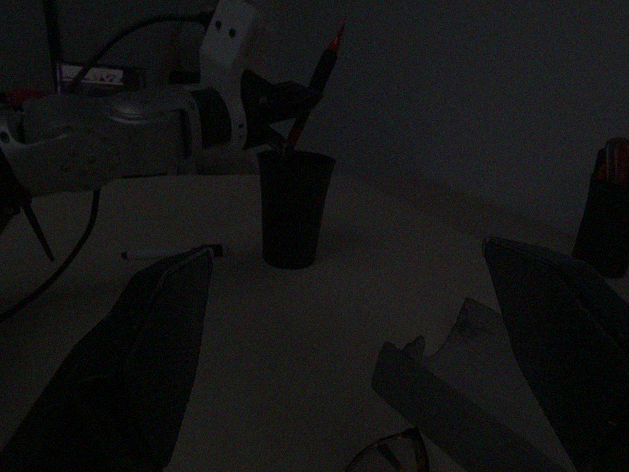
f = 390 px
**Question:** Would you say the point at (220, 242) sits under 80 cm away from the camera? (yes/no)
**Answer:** yes

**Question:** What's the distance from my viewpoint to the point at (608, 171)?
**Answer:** 47.4 cm

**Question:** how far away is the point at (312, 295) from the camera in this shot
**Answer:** 36.9 cm

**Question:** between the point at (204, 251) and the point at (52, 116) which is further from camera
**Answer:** the point at (52, 116)

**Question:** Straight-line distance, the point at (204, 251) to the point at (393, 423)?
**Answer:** 19.8 cm

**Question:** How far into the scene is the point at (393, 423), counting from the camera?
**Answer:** 24.0 cm

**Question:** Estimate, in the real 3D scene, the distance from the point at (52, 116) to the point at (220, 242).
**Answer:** 23.7 cm

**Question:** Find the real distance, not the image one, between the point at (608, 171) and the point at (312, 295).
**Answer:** 40.6 cm

